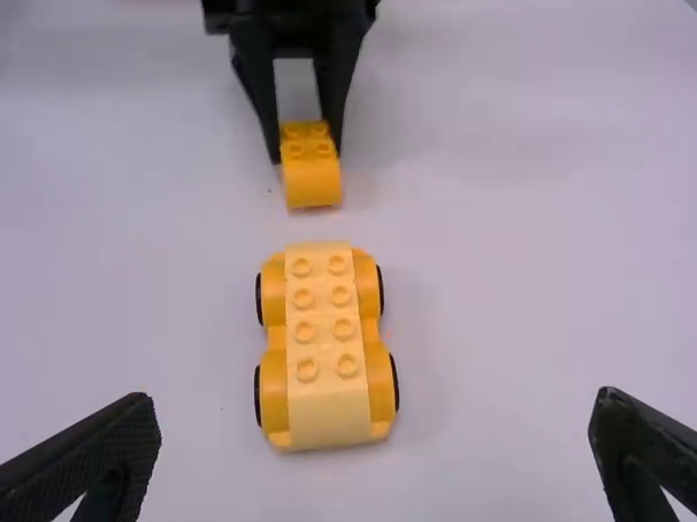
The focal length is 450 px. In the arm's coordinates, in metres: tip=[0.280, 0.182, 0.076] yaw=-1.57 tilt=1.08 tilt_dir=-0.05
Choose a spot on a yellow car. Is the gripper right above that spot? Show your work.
Yellow car: pixel (326, 386)
Spot straight below the gripper: (350, 497)
Gap right in the picture ≈ -0.012 m
Gap up in the picture ≈ 0.034 m
Picture right, in the arm's axes = (cos(yaw), sin(yaw)) = (cos(-1.57), sin(-1.57)) = (0.001, -1.000)
Picture up, in the arm's axes = (-sin(yaw), cos(yaw)) = (1.000, 0.001)
Move = gap right * picture right + gap up * picture up = -0.012 * (0.001, -1.000) + 0.034 * (1.000, 0.001) = (0.034, 0.012) m
Goal = tip + move = (0.280, 0.182) + (0.034, 0.012) = (0.314, 0.194) m
Distance to move = sqrt(0.034^2 + 0.012^2) = 0.036 m
Lined up (within 0.02 m)? 0.036 >= 0.02, so no
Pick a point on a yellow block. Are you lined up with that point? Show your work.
Yellow block: pixel (311, 164)
Spot straight below the gripper: (350, 497)
Gap right in the picture ≈ -0.027 m
Gap up in the picture ≈ 0.163 m
Picture right, in the arm's axes = (cos(yaw), sin(yaw)) = (cos(-1.57), sin(-1.57)) = (0.001, -1.000)
Picture up, in the arm's axes = (-sin(yaw), cos(yaw)) = (1.000, 0.001)
Move = gap right * picture right + gap up * picture up = -0.027 * (0.001, -1.000) + 0.163 * (1.000, 0.001) = (0.163, 0.027) m
Goal = tip + move = (0.280, 0.182) + (0.163, 0.027) = (0.443, 0.209) m
Distance to move = sqrt(0.163^2 + 0.027^2) = 0.165 m
Lined up (within 0.02 m)? 0.165 >= 0.02, so no
